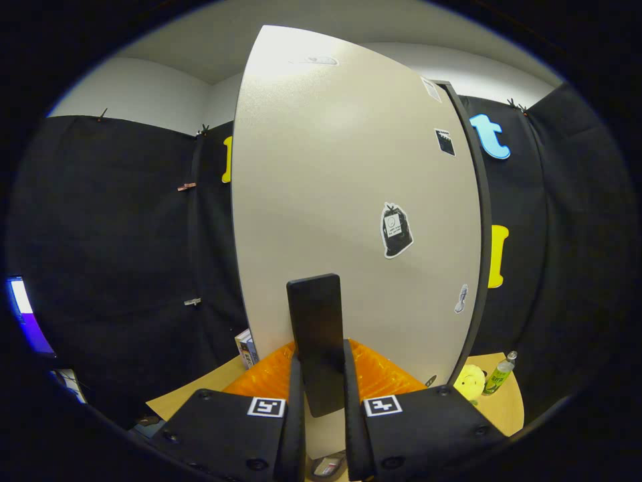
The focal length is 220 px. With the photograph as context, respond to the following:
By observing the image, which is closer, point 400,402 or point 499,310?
point 400,402

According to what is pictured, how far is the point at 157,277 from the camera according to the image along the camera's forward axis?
2.429 feet

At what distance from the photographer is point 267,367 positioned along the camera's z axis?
10.4 cm

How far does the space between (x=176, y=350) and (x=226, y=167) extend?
3.310 feet

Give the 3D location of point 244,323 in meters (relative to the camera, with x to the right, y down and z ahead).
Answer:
(-0.345, 0.419, 0.874)

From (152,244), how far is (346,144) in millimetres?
960

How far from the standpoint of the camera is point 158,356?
62.3 cm

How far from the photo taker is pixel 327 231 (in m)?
0.148

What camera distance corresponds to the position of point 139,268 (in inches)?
26.25

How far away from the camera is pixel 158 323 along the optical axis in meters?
0.685

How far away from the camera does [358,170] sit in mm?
156

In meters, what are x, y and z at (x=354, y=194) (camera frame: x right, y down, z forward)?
(0.024, -0.039, 0.155)

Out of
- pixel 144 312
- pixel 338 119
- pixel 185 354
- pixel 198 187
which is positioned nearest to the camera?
pixel 338 119

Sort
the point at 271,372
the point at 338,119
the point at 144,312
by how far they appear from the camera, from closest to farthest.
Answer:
the point at 271,372 → the point at 338,119 → the point at 144,312

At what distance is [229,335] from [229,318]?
4.21 inches

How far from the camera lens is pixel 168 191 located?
84.2 centimetres

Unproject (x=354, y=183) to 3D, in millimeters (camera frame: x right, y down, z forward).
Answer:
(25, -48, 155)

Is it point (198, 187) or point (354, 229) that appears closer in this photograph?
point (354, 229)

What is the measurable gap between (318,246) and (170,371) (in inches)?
42.50

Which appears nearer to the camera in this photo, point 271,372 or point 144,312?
point 271,372

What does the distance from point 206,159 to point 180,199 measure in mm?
270

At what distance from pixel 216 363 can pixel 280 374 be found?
3.761 feet

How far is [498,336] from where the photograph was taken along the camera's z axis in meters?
0.730
